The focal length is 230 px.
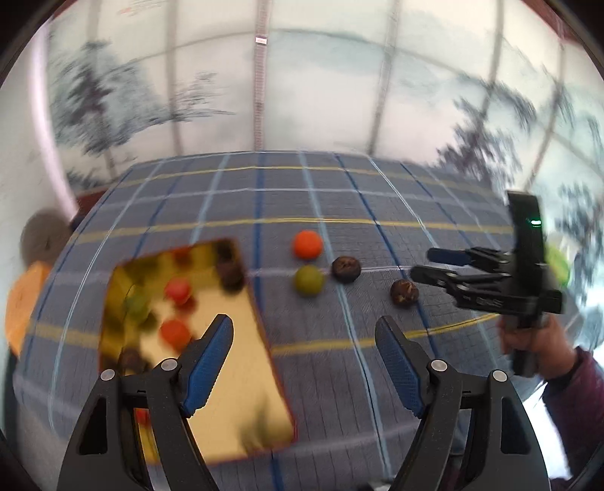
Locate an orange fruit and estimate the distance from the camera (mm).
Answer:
(308, 244), 311 mm

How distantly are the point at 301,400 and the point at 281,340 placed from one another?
2.79 inches

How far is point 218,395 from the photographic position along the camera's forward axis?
190 mm

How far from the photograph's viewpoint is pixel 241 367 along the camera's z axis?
0.214 metres

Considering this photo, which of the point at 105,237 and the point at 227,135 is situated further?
the point at 227,135

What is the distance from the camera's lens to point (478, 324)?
26.1 centimetres

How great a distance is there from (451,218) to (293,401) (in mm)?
491

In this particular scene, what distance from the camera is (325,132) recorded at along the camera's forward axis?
87.5 cm

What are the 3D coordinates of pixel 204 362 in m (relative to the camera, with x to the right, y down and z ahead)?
(-0.038, 0.042, 0.078)

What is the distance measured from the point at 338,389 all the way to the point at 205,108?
1110 mm

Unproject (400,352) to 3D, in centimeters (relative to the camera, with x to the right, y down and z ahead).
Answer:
(3.9, 3.9, 8.2)

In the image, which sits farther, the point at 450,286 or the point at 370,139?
the point at 370,139

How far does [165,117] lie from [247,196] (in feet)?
3.034

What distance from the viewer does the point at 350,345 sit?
240 millimetres

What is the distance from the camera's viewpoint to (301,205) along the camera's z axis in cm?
42.2

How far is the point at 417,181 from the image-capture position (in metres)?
0.564

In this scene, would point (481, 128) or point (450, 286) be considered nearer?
point (450, 286)

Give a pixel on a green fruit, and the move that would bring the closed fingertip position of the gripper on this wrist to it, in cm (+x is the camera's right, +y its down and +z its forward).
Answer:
(308, 280), offset (0.8, -0.6, 13.7)

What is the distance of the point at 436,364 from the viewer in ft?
0.228
